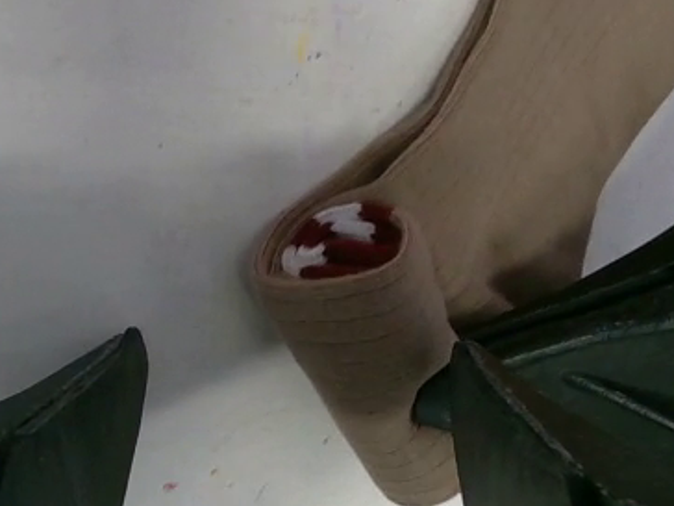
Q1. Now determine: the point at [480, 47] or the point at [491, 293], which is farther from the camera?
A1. point at [491, 293]

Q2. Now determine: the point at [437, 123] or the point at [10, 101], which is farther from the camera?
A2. point at [437, 123]

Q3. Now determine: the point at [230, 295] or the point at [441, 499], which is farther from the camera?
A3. point at [441, 499]

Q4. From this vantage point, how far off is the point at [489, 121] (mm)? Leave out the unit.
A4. 187

